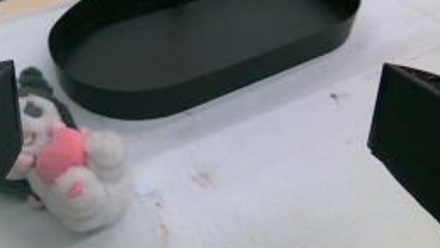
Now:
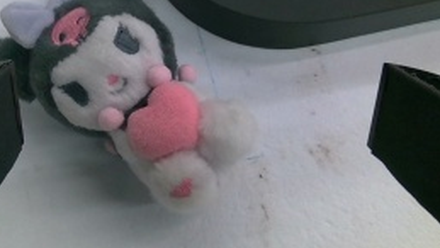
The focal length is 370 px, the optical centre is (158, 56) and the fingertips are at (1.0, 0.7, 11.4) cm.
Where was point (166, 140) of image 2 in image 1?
[60, 158]
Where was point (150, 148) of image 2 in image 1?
[50, 167]
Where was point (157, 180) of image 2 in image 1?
[57, 191]
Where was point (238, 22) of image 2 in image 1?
[127, 101]
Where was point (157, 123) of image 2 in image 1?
[53, 150]
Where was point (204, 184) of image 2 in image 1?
[91, 183]
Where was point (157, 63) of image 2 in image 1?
[55, 121]
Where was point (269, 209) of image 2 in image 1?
[167, 227]
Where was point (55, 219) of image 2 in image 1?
out of view
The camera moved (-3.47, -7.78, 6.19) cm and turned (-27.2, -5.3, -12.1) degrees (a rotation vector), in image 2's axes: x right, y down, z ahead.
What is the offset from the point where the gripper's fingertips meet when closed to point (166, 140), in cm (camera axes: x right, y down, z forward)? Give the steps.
In image 1: (60, 158)
Lens distortion: small
With the camera's turn undone = (60, 158) rotated by (27.2, 5.3, 12.1) degrees = (96, -39)
Disparity in y = -39 - 140 = -179 px
Pixels from centre = -39 - 56 = -95 px
Depth = (focal length * move down - pixels from centre * move ahead) / disparity = (370 * (-7.78) - (-95) * 6.19) / (-179) = (-2878.6 - (-588.05)) / (-179) = -2290.55 / (-179) = 12.8 cm
Right of the camera = (x - centre x) * depth / focal length = (166 - 158) * 12.8 / 370 = 0.3 cm
Down from the camera = (y - centre y) * depth / focal length = (140 - 56) * 12.8 / 370 = 2.9 cm
Offset = (right, down, depth) - fingertips = (0.3, 2.9, 12.8) - (1.0, 0.7, 11.4) = (-0.7, 2.2, 1.4) cm
Between the fingers? no
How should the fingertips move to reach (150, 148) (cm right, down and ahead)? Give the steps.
In image 1: (50, 167)
Lens distortion: small
With the camera's turn undone = (50, 167) rotated by (27.2, 5.3, 12.1) degrees = (86, -33)
Disparity in y = -33 - 148 = -181 px
Pixels from centre = -33 - 56 = -89 px
Depth = (focal length * move down - pixels from centre * move ahead) / disparity = (370 * (-7.78) - (-89) * 6.19) / (-181) = (-2878.6 - (-550.91)) / (-181) = -2327.69 / (-181) = 12.9 cm
Right of the camera = (x - centre x) * depth / focal length = (150 - 158) * 12.9 / 370 = -0.3 cm
Down from the camera = (y - centre y) * depth / focal length = (148 - 56) * 12.9 / 370 = 3.2 cm
Offset = (right, down, depth) - fingertips = (-0.3, 3.2, 12.9) - (1.0, 0.7, 11.4) = (-1.3, 2.5, 1.5) cm
Between the fingers? no
